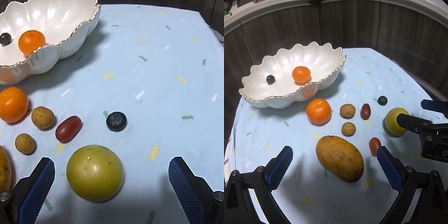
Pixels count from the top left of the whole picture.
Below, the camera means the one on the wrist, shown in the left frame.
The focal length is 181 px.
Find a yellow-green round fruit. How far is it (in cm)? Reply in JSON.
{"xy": [95, 172], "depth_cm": 12.4}
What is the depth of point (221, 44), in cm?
25.2
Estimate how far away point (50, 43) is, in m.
0.30
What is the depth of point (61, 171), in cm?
16.7
